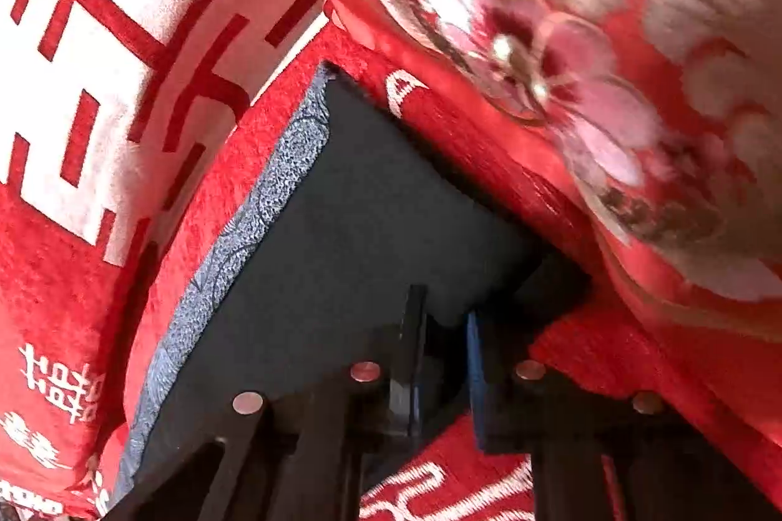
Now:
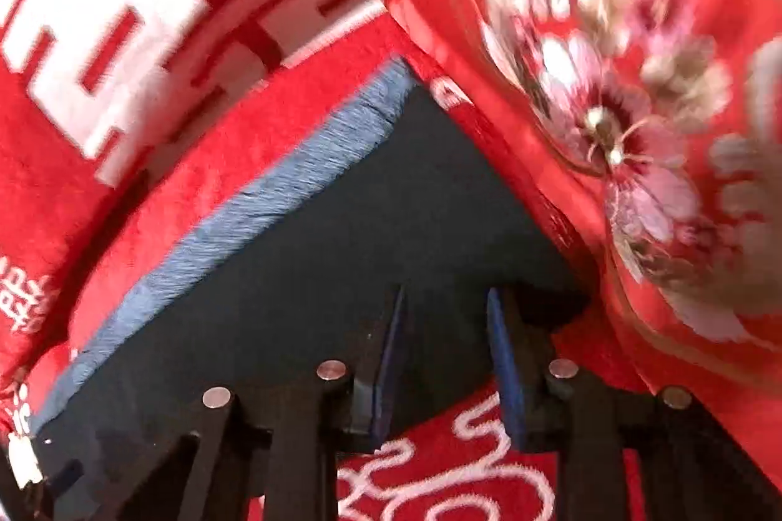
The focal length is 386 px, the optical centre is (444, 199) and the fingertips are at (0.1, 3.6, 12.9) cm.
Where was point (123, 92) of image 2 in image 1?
[103, 173]
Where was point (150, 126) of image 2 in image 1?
[139, 200]
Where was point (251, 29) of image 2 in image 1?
[207, 81]
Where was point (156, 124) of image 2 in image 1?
[144, 196]
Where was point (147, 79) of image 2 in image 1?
[120, 156]
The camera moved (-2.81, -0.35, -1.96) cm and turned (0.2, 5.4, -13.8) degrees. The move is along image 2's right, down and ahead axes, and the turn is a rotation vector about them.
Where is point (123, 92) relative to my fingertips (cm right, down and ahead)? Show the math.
Match in image 1: (103, 173)
Lens distortion: too large to triangulate
Estimated depth ≈ 19.1 cm
Right of the camera ≈ -22.4 cm
Down from the camera ≈ -7.5 cm
Offset = (right, down, depth) - fingertips = (-22.4, -7.5, 19.1) - (0.1, 3.6, 12.9) = (-22.5, -11.1, 6.2) cm
Is that point where the fingertips would close? no
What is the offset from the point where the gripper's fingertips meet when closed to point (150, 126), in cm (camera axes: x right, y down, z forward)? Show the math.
Match in image 1: (139, 200)
Lens distortion: too large to triangulate
Estimated depth ≈ 22.2 cm
Right of the camera ≈ -22.0 cm
Down from the camera ≈ -5.4 cm
Offset = (right, down, depth) - fingertips = (-22.0, -5.4, 22.2) - (0.1, 3.6, 12.9) = (-22.1, -9.0, 9.3) cm
Is that point where the fingertips would close? no
